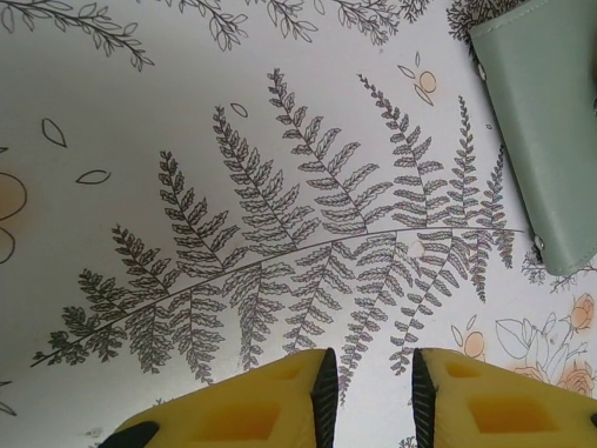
Camera frame question: should the TCP go up or down to point at the wallet near 543,53? -> Up
With 7 cm more along my pointing direction, would I still be short of the wallet near 543,53? -> Yep
Determine the left-right offset of the wallet near 543,53 from the fingertips. -> 6.4 cm to the right
